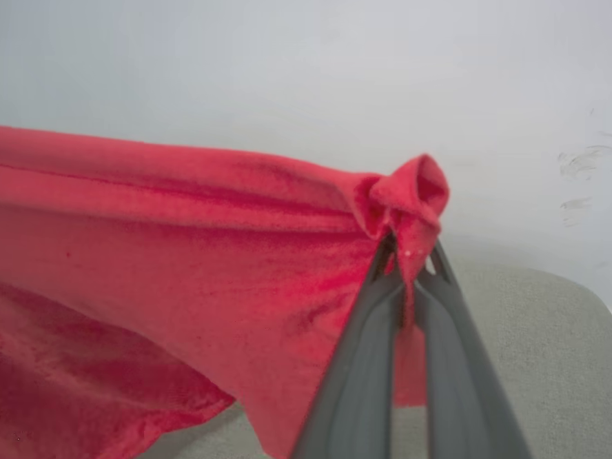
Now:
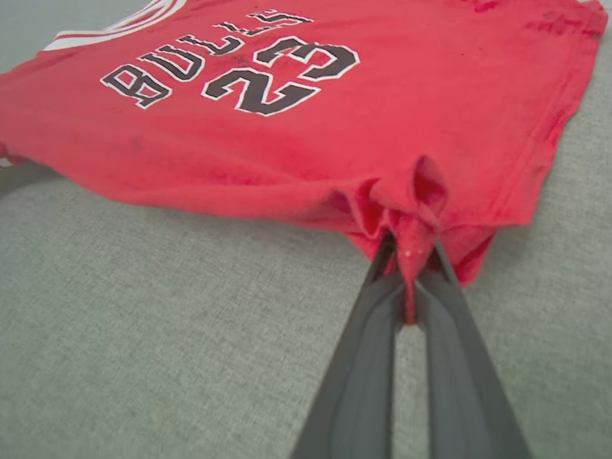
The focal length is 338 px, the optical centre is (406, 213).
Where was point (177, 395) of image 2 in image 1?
out of view
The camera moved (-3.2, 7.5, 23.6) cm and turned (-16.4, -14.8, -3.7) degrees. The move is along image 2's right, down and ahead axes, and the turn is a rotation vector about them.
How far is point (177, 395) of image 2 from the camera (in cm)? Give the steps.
Match in image 1: out of view, so can't triangulate
Estimated depth ≈ 13.5 cm
